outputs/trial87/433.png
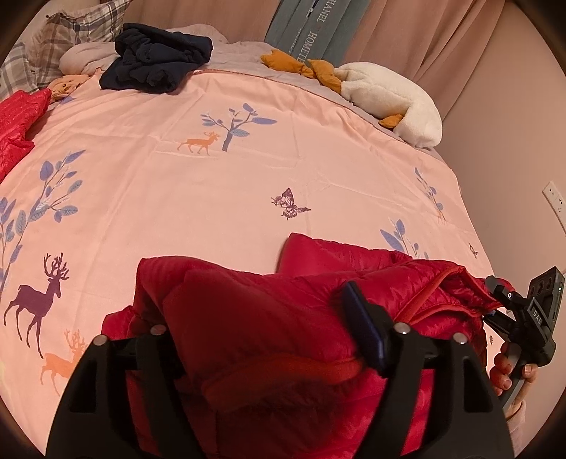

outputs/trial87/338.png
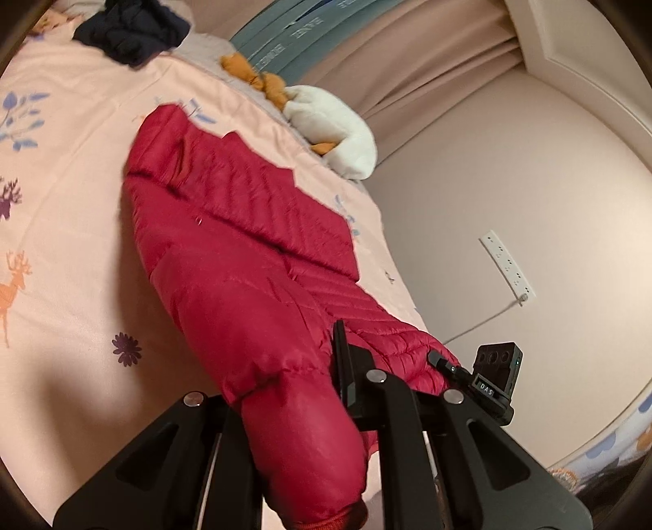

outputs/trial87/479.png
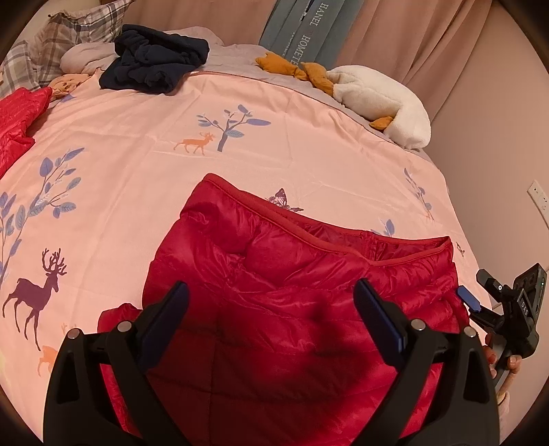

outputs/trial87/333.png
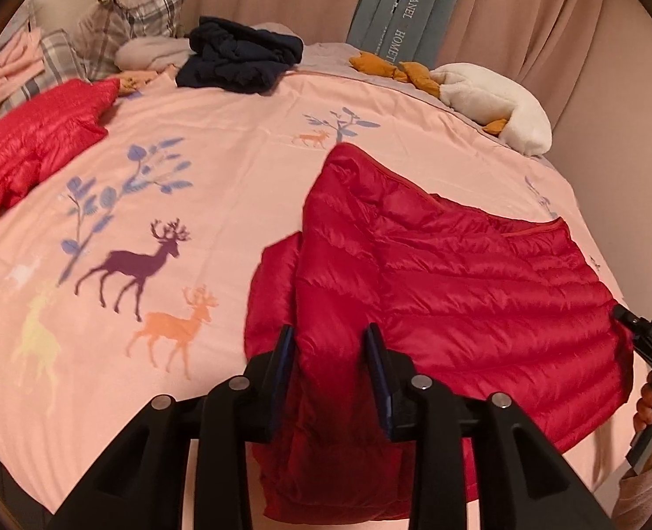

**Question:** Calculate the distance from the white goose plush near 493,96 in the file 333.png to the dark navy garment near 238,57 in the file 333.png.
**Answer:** about 74.1 cm

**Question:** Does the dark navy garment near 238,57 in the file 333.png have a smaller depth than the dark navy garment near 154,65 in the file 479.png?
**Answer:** no

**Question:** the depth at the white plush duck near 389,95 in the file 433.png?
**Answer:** about 57.9 cm

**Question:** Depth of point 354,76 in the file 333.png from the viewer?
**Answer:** about 61.0 cm

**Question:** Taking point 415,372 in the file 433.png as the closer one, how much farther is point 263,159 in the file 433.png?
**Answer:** about 30.6 cm

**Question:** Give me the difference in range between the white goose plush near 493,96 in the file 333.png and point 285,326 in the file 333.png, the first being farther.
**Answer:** about 49.5 cm

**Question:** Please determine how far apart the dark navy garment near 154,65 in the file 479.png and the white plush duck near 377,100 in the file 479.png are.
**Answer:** about 71.2 cm

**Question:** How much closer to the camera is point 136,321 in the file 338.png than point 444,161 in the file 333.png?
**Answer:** 34.7 cm

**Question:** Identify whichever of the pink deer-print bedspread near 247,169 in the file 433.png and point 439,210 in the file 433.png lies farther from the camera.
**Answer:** point 439,210 in the file 433.png

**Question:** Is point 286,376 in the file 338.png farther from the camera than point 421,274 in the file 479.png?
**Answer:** no

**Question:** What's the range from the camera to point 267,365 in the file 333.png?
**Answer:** about 8.8 cm

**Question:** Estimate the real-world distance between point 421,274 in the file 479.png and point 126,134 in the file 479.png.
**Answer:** about 49.8 cm

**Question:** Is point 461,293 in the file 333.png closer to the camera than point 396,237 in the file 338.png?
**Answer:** yes

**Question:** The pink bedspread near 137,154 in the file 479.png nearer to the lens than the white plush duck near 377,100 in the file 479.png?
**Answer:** yes

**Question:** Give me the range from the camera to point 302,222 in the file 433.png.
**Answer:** about 29.5 cm

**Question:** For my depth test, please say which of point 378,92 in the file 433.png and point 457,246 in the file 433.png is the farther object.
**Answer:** point 378,92 in the file 433.png

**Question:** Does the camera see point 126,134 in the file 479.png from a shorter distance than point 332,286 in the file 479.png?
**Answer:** no

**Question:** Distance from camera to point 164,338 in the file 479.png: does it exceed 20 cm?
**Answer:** no

